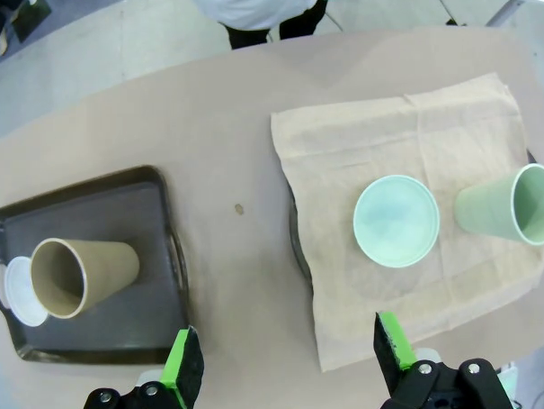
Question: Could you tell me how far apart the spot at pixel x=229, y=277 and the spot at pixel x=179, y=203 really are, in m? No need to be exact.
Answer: About 0.13 metres

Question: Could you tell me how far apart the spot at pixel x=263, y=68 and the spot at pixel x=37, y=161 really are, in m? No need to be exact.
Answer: About 0.39 metres

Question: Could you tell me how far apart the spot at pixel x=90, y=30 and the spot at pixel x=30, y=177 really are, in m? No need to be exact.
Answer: About 1.23 metres

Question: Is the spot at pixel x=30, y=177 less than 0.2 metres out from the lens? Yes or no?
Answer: No

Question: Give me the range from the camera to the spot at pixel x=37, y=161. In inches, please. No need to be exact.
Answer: About 17 inches

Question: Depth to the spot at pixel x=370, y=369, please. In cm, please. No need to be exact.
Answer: About 46 centimetres

